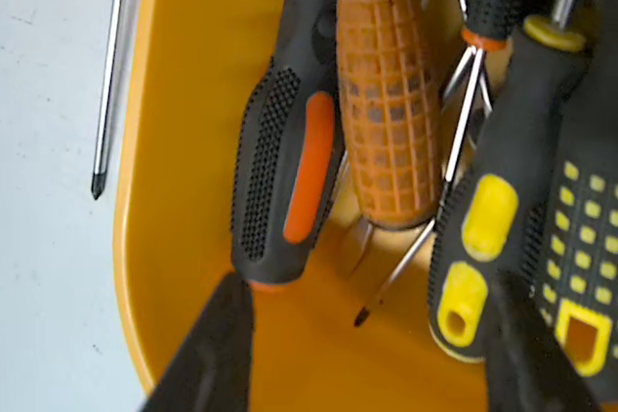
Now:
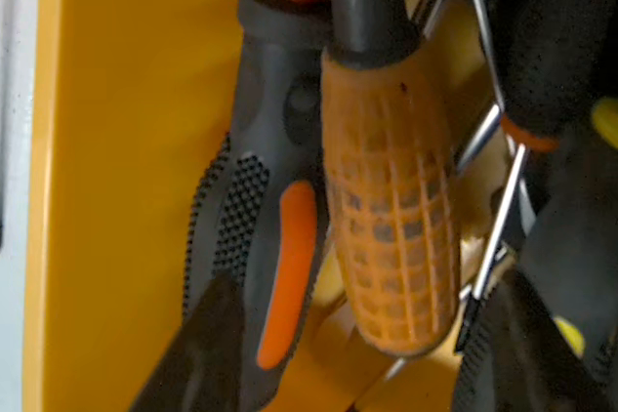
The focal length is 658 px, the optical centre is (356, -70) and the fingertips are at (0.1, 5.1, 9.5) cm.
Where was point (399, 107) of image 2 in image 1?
[388, 16]
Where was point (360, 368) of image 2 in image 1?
[370, 279]
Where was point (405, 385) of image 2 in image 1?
[404, 285]
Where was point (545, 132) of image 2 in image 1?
[494, 37]
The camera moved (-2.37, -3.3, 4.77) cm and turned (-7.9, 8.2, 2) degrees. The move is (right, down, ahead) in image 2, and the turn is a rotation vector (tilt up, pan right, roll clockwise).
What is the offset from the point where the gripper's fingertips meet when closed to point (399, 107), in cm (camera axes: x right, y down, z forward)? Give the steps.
Match in image 1: (388, 16)
Lens distortion: small
Corrected for the turn = (388, 16) rotated by (7.9, -8.2, -2) degrees = (295, -75)
Parallax in y = -75 - 107 = -182 px
Pixels from centre = -75 - (-70) = -5 px
Depth = (focal length * move down - pixels from centre * move ahead) / parallax = (658 * (-3.3) - (-5) * 4.77) / (-182) = (-2171.4 - (-23.85)) / (-182) = -2147.55 / (-182) = 11.8 cm
Right of the camera ≈ 0.8 cm
Down from the camera ≈ 3.0 cm
From the fingertips = (right, down, depth) - fingertips = (0.8, 3.0, 11.8) - (0.1, 5.1, 9.5) = (0.7, -2.1, 2.3) cm
Between the fingers? no
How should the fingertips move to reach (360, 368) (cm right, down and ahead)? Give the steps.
Match in image 1: (370, 279)
Lens distortion: small
Corrected for the turn = (370, 279) rotated by (7.9, -8.2, -2) degrees = (287, 173)
Parallax in y = 173 - 368 = -195 px
Pixels from centre = 173 - (-70) = 243 px
Depth = (focal length * move down - pixels from centre * move ahead) / parallax = (658 * (-3.3) - 243 * 4.77) / (-195) = (-2171.4 - 1159.11) / (-195) = -3330.51 / (-195) = 17.1 cm
Right of the camera ≈ 0.1 cm
Down from the camera ≈ 10.6 cm
From the fingertips = (right, down, depth) - fingertips = (0.1, 10.6, 17.1) - (0.1, 5.1, 9.5) = (0.0, 5.5, 7.6) cm
Between the fingers? no
